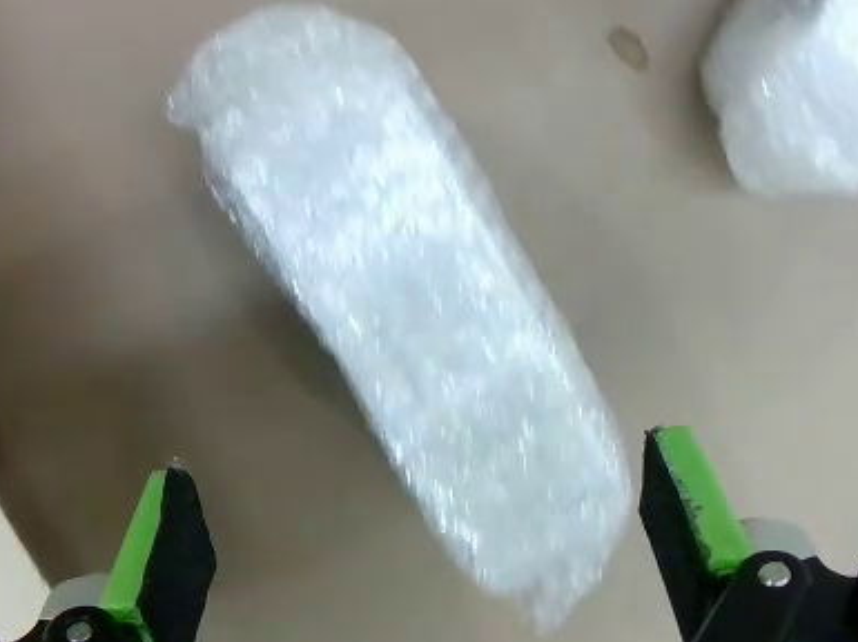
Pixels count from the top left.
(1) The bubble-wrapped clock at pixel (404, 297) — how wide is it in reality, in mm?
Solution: To fit around the bubble-wrapped clock at pixel (404, 297), the fingers should spread 53 mm.
